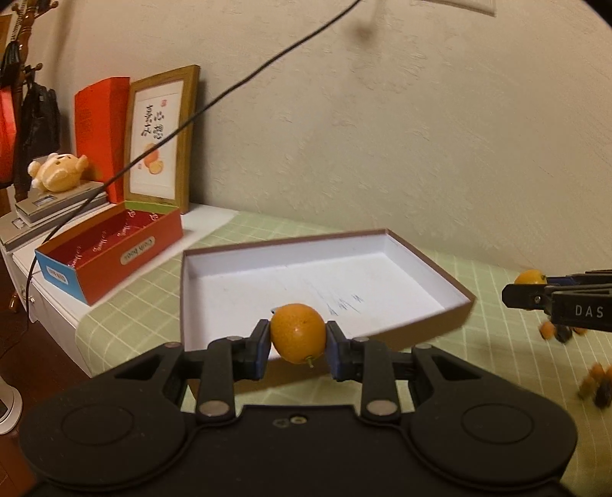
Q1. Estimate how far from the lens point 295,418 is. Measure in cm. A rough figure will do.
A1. 6 centimeters

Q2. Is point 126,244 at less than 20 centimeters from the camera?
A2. no

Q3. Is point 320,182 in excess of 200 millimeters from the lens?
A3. yes

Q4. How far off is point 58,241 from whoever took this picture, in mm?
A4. 383 millimeters

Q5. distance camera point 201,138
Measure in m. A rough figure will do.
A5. 0.61 meters

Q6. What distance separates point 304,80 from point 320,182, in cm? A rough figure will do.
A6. 21 centimeters

